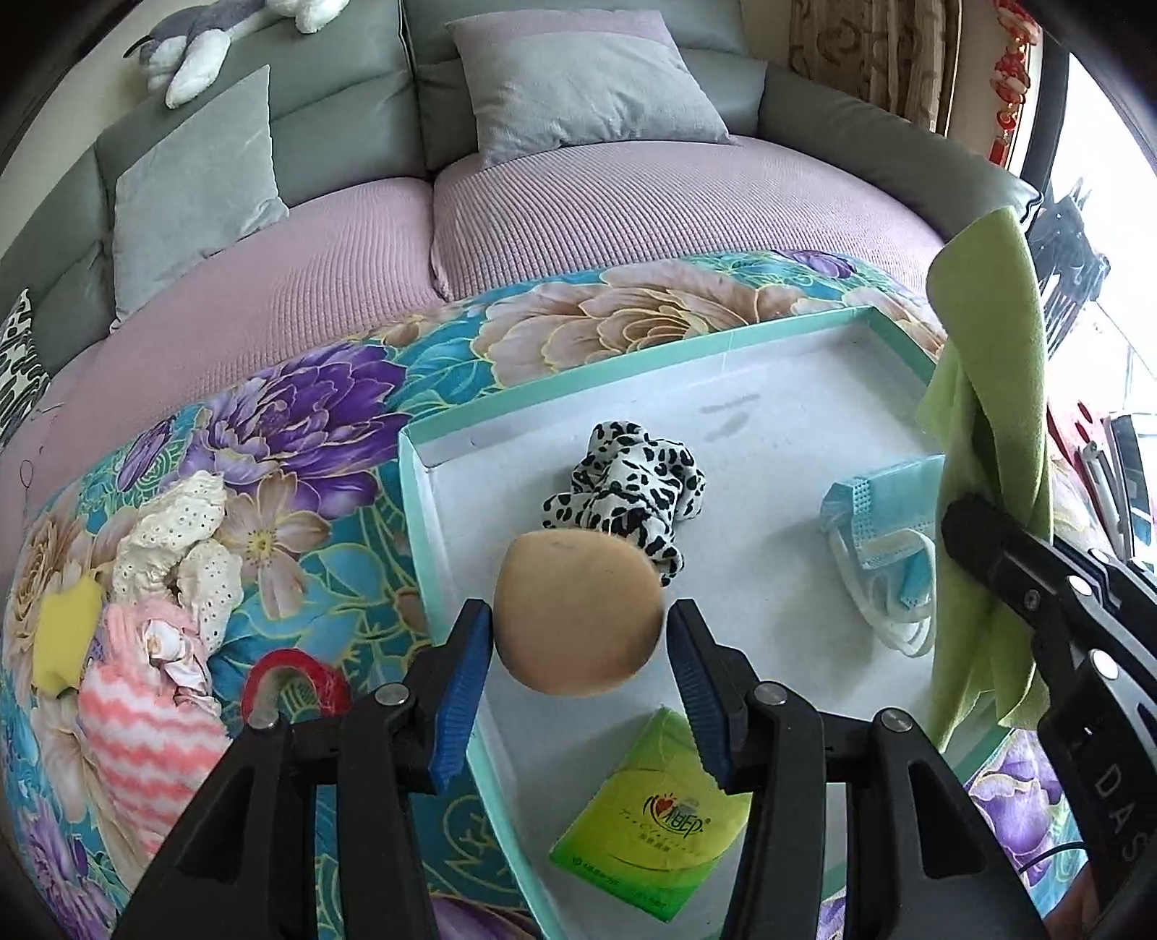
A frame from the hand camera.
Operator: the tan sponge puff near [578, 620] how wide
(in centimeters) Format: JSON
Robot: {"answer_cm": 4.5}
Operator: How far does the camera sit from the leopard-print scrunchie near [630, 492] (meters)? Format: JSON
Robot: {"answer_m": 0.141}
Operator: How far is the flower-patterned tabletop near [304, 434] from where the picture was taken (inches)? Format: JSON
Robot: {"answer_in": 8.8}
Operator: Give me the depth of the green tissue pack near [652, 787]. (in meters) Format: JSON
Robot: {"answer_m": 0.111}
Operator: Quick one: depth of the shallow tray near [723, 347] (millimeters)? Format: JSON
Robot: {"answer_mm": 209}
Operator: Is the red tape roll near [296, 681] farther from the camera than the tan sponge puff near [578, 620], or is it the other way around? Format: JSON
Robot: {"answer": "red tape roll"}
